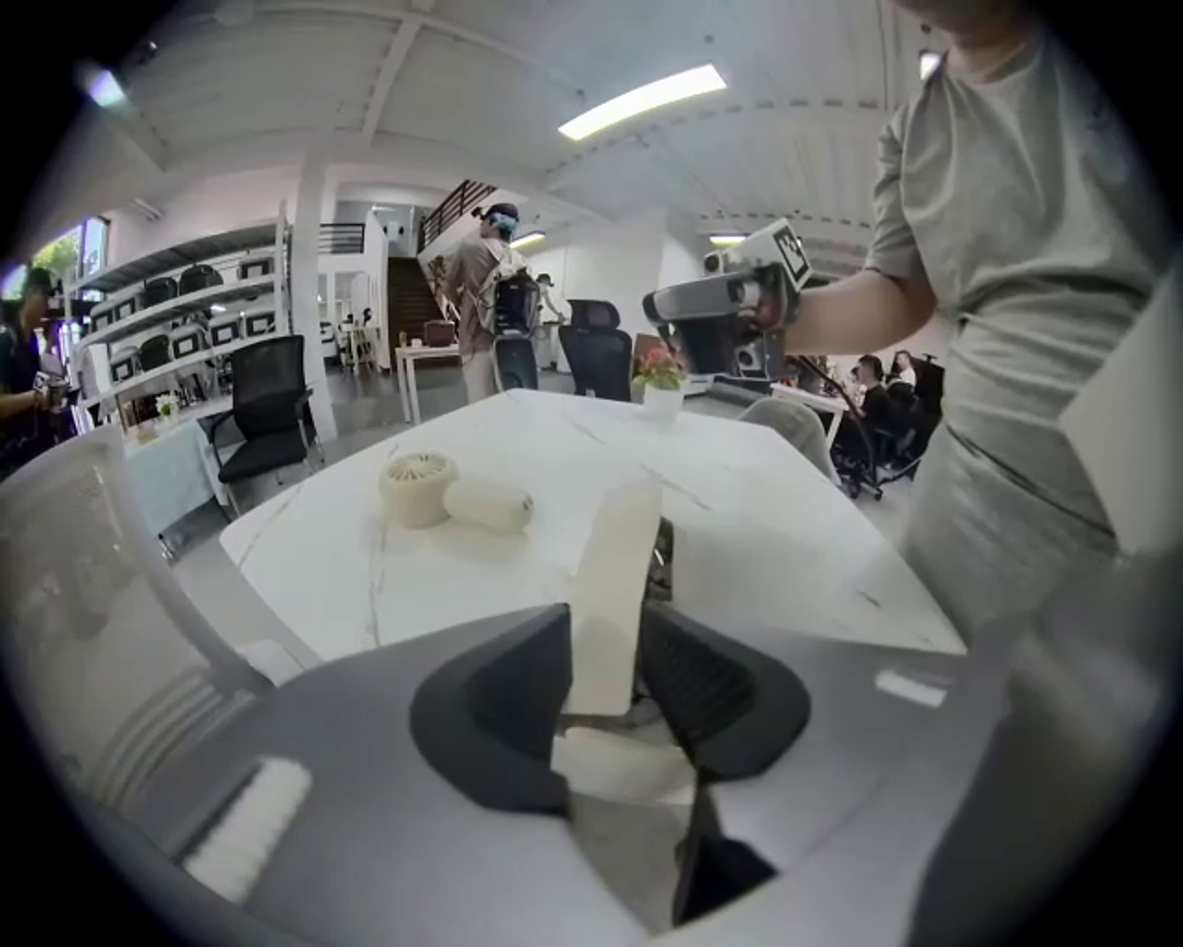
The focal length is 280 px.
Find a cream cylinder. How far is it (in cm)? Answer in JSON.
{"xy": [492, 504], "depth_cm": 20.5}
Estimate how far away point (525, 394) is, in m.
0.692
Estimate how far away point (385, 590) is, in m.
0.153
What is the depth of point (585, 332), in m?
1.442
